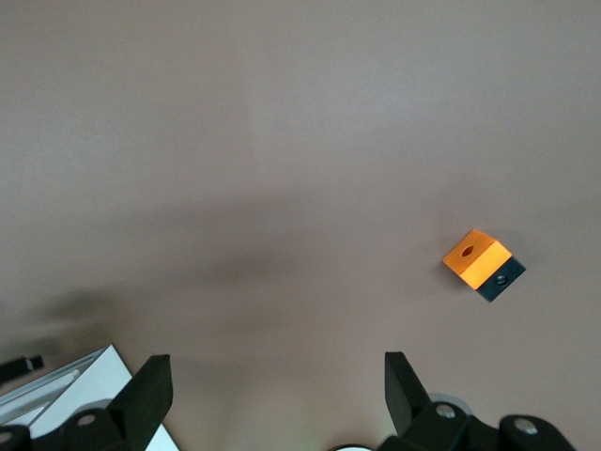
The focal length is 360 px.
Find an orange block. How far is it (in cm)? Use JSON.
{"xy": [479, 254], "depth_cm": 51.9}
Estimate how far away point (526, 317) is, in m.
0.61
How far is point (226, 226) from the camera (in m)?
0.58
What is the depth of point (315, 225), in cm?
58.0
